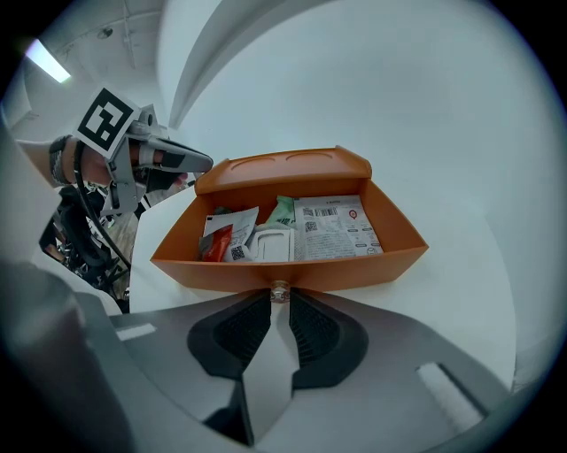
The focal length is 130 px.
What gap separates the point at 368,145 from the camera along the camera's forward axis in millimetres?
321

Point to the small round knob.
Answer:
(278, 289)

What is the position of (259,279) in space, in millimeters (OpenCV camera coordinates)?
(-23, 50, 117)

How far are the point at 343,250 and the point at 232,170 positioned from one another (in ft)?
0.697

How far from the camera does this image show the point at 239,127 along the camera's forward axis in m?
0.684

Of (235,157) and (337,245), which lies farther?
(235,157)

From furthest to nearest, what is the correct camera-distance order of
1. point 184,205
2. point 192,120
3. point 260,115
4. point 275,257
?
point 192,120
point 260,115
point 184,205
point 275,257

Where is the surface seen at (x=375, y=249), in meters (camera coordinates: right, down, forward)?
(0.105, 0.029, 0.135)

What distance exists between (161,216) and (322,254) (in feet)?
1.462

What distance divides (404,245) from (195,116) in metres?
1.885

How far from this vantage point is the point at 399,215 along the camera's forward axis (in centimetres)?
12.0

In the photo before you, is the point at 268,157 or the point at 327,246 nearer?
the point at 327,246

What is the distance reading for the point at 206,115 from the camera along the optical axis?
0.875 metres

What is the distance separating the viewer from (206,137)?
3.619ft

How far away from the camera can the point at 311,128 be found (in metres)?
0.417

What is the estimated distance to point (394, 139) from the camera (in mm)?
258

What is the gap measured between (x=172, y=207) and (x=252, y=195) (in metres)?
0.324

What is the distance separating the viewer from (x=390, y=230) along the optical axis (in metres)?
0.129
